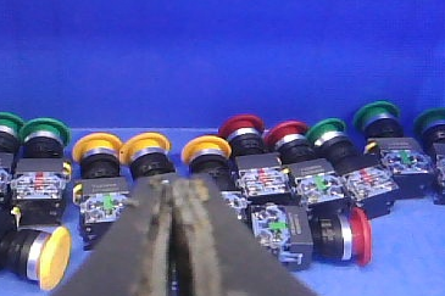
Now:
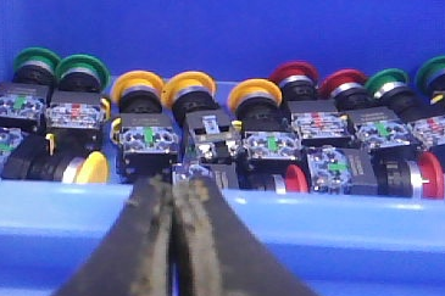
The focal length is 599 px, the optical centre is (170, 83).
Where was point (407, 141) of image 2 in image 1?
[342, 194]
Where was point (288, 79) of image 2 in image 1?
[236, 132]
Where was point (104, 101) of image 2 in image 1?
[66, 165]
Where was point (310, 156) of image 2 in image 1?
[254, 215]
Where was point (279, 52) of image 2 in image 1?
[228, 103]
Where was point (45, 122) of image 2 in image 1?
[11, 194]
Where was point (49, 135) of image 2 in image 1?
[15, 209]
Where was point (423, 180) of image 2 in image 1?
[353, 235]
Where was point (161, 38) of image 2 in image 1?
[119, 94]
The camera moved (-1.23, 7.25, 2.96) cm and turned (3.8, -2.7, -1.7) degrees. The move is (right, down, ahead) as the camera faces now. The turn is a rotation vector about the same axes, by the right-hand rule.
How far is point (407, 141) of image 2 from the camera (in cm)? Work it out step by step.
Same point in image 1: (342, 194)
Lens distortion: small
Corrected for the turn = (342, 194) rotated by (-3.8, 2.7, 1.7) degrees = (372, 243)
Disparity in y = 243 - 141 = 102 px
Pixels from centre = 243 - 83 = 160 px
Depth = (focal length · move down - pixels from centre · move ahead) / disparity = (599 · 7.25 - 160 · 2.96) / 102 = (4342.75 - 473.6) / 102 = 3869.15 / 102 = 37.9 cm
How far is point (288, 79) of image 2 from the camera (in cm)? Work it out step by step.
Same point in image 1: (236, 132)
Lens distortion: small
Corrected for the turn = (236, 132) rotated by (-3.8, 2.7, 1.7) degrees = (263, 175)
Disparity in y = 175 - 79 = 96 px
Pixels from centre = 175 - 83 = 92 px
Depth = (focal length · move down - pixels from centre · move ahead) / disparity = (599 · 7.25 - 92 · 2.96) / 96 = (4342.75 - 272.32) / 96 = 4070.43 / 96 = 42.4 cm
